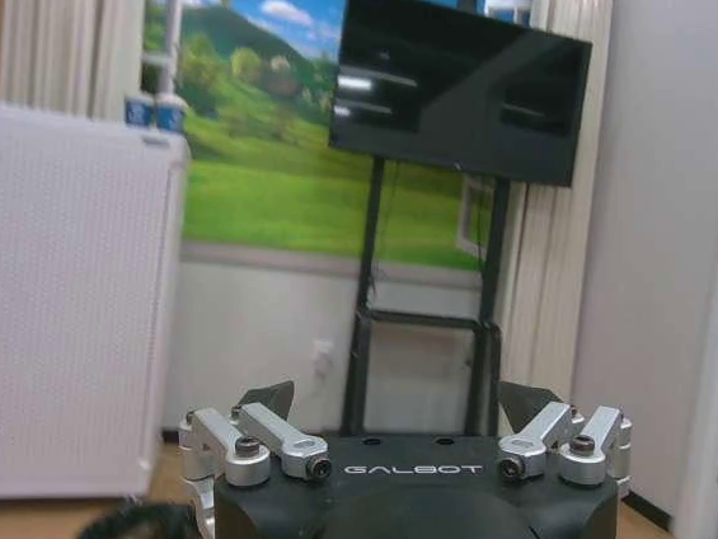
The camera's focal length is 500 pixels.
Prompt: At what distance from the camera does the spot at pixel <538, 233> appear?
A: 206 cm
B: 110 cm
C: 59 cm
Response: A: 206 cm

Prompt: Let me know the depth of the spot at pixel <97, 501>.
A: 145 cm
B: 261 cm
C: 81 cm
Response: A: 145 cm

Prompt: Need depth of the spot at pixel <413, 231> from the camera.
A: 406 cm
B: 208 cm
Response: B: 208 cm

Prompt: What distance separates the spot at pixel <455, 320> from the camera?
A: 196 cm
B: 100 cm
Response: A: 196 cm

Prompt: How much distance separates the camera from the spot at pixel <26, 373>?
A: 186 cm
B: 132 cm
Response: B: 132 cm

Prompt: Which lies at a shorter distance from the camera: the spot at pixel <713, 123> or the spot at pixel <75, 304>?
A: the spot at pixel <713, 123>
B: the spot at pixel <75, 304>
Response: B: the spot at pixel <75, 304>

